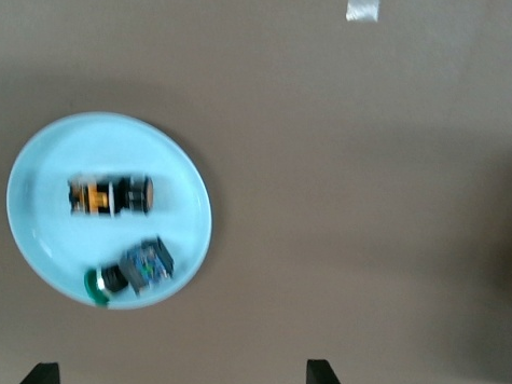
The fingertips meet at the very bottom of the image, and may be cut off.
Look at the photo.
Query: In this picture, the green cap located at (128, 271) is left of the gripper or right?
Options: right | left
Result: left
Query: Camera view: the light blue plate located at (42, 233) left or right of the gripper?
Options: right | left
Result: left
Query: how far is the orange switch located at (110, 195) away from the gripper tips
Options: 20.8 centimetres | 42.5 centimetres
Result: 20.8 centimetres
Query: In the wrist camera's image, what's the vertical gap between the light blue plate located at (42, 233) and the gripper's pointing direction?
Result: Up 1.9 centimetres
